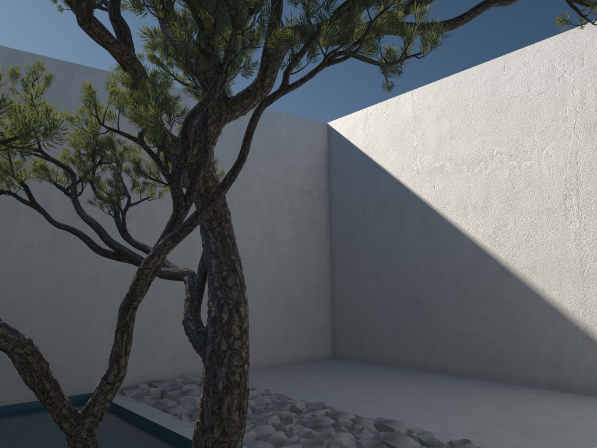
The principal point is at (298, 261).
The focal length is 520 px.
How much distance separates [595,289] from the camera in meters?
3.78

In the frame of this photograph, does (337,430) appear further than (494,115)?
No

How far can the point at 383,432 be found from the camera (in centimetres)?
281

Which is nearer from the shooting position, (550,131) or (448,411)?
(448,411)

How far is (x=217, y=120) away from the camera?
5.57ft

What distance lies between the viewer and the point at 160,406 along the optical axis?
12.2ft

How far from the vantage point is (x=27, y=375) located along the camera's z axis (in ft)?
4.52

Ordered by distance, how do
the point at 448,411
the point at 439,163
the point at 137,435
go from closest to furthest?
the point at 137,435
the point at 448,411
the point at 439,163

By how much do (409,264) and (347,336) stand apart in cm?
119

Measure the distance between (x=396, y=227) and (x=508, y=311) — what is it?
1.44m

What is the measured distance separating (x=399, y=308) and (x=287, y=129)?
2301 millimetres

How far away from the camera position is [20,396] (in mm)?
3949

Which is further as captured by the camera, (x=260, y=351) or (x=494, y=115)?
(x=260, y=351)

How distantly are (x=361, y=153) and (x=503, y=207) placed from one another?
71.3 inches

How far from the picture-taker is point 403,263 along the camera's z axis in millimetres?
5174

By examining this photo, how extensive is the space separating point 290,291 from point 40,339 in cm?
251

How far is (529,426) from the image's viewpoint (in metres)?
3.02

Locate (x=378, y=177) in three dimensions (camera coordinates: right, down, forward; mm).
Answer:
(847, -885, 5450)

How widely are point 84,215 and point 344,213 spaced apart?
409 centimetres

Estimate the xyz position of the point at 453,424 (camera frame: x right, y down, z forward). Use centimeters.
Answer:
(93, 98, 310)

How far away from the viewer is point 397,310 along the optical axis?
5.23 m

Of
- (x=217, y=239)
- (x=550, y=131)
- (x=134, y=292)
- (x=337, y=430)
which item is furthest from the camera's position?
(x=550, y=131)

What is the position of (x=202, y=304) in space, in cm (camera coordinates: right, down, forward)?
(-92, 41, 496)
